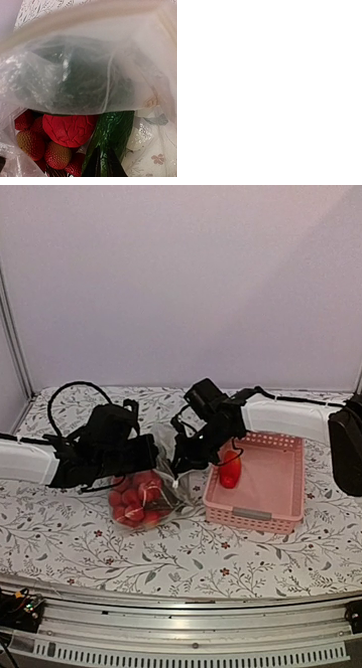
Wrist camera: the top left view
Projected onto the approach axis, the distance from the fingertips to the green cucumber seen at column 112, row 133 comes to 0.019 m.
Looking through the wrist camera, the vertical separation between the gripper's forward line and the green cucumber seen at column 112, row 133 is 0.004 m up.
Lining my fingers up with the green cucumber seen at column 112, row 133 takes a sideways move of 0.008 m to the right.
